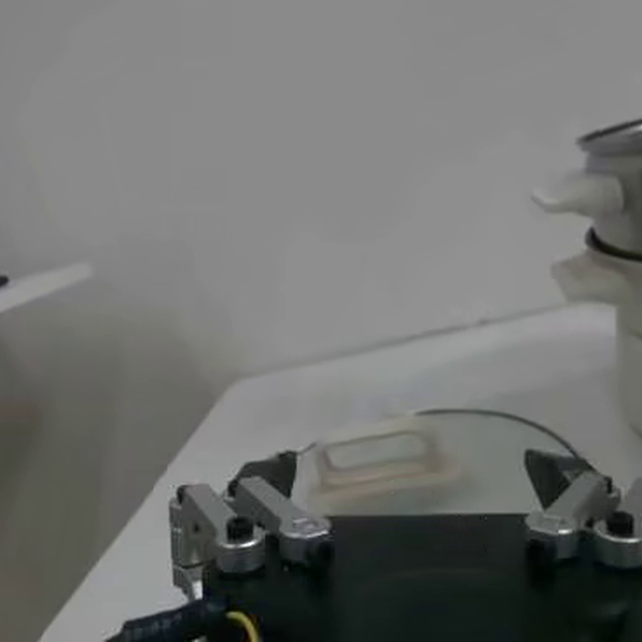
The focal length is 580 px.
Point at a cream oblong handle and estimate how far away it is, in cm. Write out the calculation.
Pixel: (588, 194)
Edges: (532, 195), (623, 195)
Apparent span = 623 − 532 = 91 px
Real span ≈ 6.1 cm
Distance = focal length × real span / apparent span = 580 × 6.1 / 91 = 38.9 cm
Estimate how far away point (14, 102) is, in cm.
72.1
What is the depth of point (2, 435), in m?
0.864
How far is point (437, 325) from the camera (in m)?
0.763
